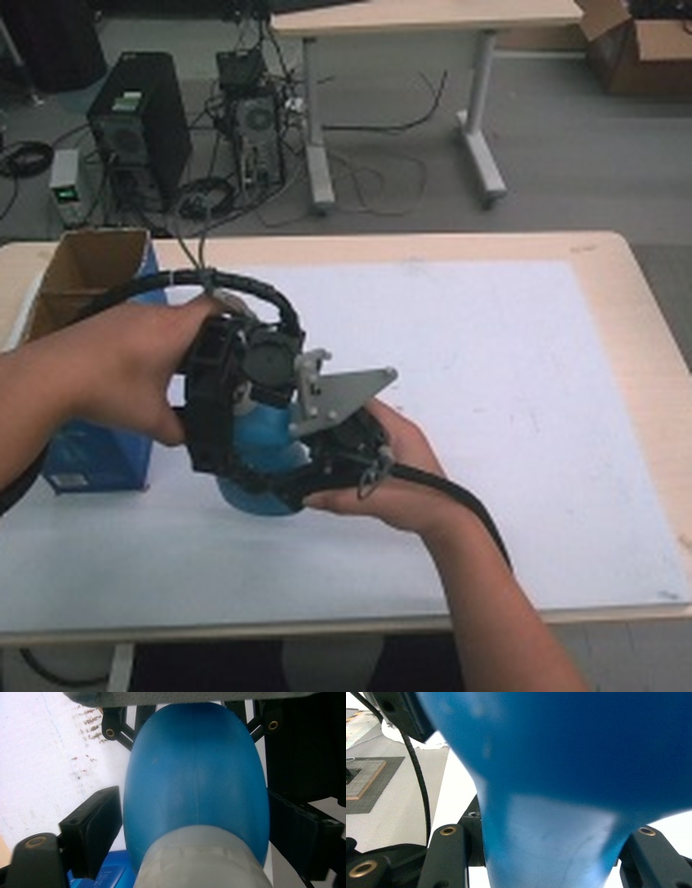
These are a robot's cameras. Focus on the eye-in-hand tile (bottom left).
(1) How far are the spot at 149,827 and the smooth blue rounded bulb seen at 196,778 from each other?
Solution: I'd say 3.0 centimeters.
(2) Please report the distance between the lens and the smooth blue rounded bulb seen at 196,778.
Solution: 6.3 centimeters.
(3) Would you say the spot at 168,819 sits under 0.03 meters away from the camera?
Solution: no
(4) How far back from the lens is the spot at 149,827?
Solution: The spot at 149,827 sits about 7.7 centimeters away.
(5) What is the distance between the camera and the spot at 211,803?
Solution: 6.2 centimeters or so.
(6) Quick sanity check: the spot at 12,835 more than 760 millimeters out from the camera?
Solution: no
